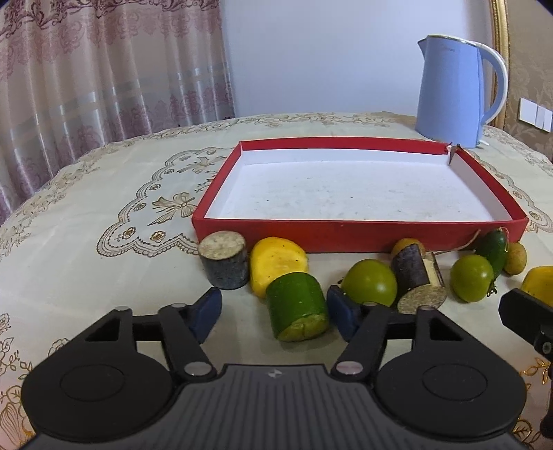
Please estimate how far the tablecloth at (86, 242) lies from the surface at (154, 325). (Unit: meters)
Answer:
0.232 m
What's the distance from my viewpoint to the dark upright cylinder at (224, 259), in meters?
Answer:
0.162 m
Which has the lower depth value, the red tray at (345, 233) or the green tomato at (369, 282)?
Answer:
The green tomato
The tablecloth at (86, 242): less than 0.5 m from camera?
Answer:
Yes
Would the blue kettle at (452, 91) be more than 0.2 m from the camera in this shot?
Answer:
Yes
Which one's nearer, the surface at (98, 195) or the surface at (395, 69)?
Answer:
The surface at (98, 195)
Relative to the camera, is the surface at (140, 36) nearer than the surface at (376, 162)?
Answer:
No
